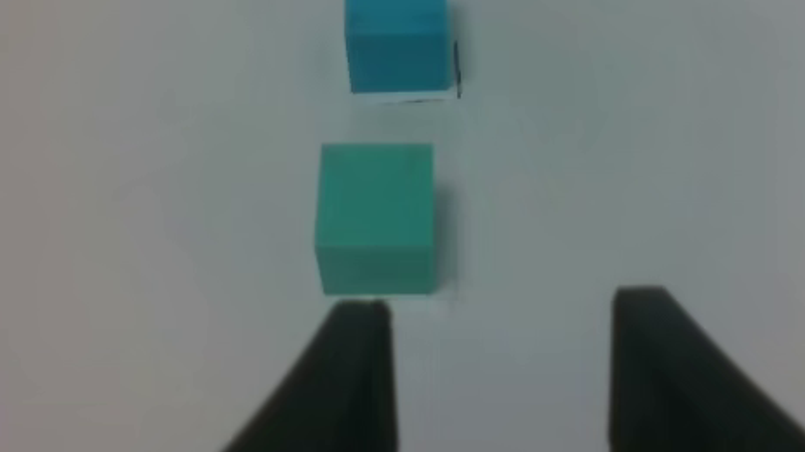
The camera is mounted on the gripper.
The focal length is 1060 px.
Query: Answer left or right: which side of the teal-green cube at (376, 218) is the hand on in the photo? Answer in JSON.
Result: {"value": "right"}
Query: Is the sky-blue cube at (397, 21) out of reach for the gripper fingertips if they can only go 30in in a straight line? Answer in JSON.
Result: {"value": false}
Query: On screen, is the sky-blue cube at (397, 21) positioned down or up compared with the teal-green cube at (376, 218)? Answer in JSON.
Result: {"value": "up"}
